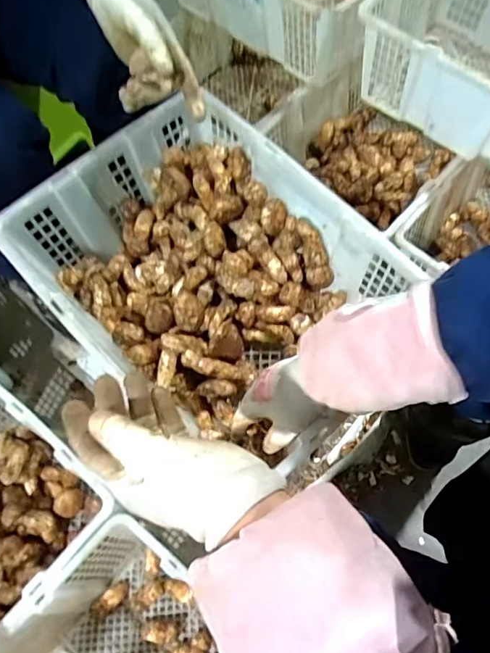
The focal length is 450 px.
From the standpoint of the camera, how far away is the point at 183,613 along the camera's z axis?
2.416 feet

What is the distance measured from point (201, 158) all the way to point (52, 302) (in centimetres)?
31.0

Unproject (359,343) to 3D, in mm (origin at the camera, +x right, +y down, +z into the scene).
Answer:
(99, 15, 379)

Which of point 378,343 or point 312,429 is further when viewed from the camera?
point 312,429

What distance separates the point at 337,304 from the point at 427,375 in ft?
0.97

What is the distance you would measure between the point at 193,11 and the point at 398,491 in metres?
1.17

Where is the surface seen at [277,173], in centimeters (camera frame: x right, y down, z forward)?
(4.6, -20.3, 64.1)

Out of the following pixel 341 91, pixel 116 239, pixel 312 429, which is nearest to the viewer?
pixel 312 429

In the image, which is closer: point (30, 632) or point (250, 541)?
point (250, 541)

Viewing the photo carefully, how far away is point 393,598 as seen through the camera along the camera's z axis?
232 millimetres

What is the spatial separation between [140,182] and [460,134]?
0.60 metres

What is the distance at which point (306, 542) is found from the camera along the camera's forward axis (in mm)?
235

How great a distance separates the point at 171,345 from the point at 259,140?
297mm

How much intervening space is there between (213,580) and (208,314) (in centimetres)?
45.4

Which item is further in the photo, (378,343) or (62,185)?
(62,185)

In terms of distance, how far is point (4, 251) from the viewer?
23.60 inches

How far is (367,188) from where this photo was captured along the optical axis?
1035 millimetres

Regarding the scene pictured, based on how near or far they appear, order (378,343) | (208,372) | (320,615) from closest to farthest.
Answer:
1. (320,615)
2. (378,343)
3. (208,372)

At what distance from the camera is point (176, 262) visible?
0.68m

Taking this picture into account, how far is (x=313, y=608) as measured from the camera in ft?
0.71

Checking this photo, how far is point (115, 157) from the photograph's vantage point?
2.173 ft

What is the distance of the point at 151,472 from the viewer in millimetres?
278

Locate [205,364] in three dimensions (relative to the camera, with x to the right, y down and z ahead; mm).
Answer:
(-50, 52, 588)
